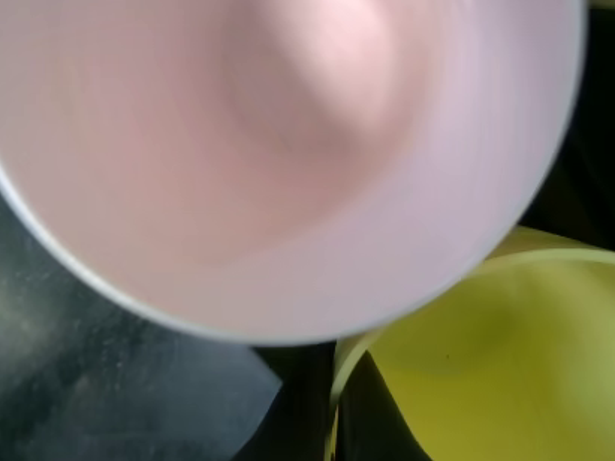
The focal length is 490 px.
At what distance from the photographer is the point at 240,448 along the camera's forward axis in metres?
0.179

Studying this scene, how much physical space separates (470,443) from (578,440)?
0.085ft

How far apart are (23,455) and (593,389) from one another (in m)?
0.195

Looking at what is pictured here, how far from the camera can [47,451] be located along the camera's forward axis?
181mm

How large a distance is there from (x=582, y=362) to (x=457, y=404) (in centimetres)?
3.6

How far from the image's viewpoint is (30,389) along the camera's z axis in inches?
6.79

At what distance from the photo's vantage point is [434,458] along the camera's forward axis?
123 mm

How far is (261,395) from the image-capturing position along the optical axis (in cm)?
17.1

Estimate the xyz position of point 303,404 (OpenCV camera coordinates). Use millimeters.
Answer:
(-1, 27, 76)

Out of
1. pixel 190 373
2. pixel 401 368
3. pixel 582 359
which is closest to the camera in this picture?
pixel 582 359

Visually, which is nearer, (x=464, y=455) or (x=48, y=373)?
(x=464, y=455)

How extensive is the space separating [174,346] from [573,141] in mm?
142

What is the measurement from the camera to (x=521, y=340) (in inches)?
5.45

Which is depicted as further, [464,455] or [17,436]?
[17,436]

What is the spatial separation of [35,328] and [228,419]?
7.4 cm

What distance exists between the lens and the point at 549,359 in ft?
0.422

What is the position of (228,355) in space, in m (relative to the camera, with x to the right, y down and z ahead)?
(-0.027, 0.043, 0.166)

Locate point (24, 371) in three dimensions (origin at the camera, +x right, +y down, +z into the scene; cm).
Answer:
(-10.0, 5.0, 17.0)

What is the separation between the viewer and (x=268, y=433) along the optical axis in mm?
70

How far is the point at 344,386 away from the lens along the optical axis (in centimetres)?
8.4

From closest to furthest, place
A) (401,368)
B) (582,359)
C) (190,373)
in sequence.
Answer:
(582,359)
(401,368)
(190,373)

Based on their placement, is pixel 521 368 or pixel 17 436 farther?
pixel 17 436

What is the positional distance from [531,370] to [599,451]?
0.086 ft
